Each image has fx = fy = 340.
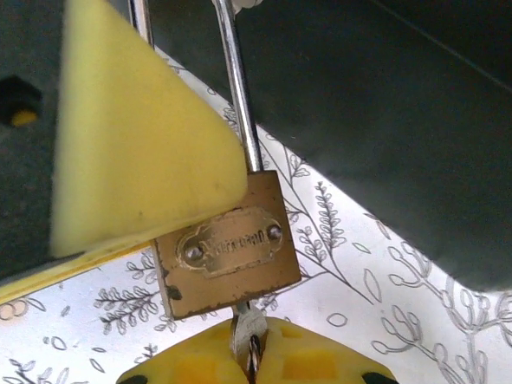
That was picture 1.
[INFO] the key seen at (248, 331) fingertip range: 1.7 centimeters
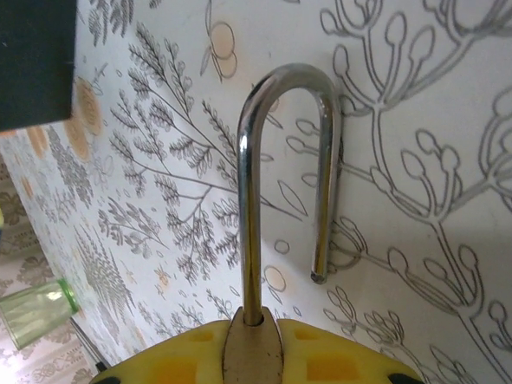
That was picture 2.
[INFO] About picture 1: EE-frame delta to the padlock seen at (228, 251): 0.5 centimeters to the left, 3.6 centimeters up, 1.4 centimeters back
